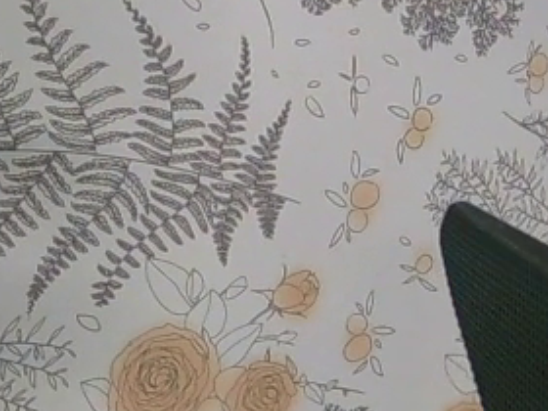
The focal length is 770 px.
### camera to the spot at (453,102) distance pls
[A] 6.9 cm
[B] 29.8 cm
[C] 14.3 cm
[B] 29.8 cm

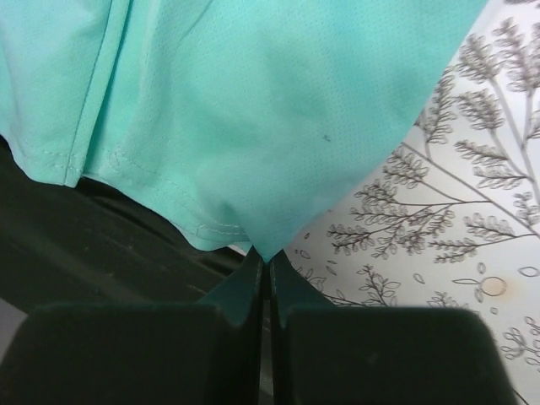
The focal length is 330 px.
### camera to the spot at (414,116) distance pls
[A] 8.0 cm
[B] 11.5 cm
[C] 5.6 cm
[B] 11.5 cm

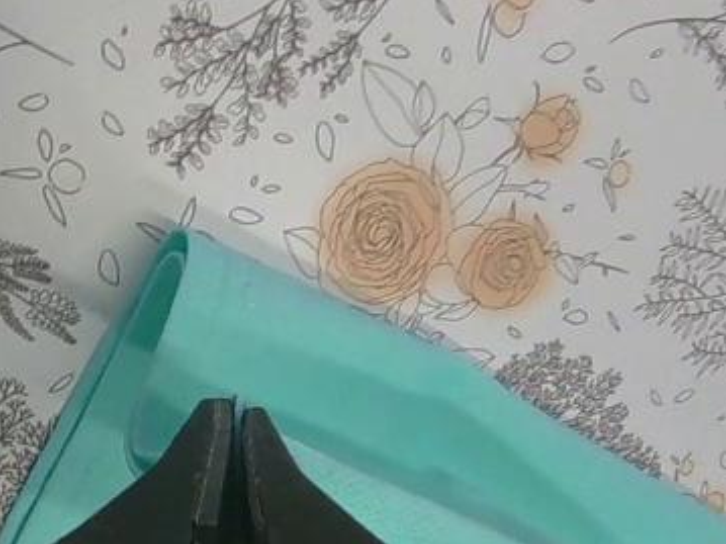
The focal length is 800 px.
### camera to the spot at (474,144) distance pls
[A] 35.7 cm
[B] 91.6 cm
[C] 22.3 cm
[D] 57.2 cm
[C] 22.3 cm

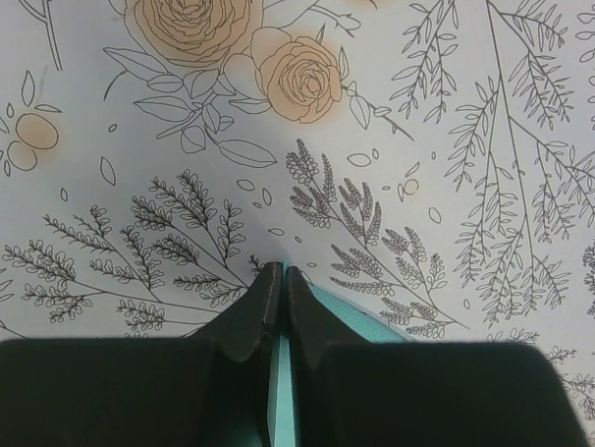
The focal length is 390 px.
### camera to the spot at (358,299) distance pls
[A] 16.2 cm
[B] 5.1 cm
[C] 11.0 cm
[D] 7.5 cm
[A] 16.2 cm

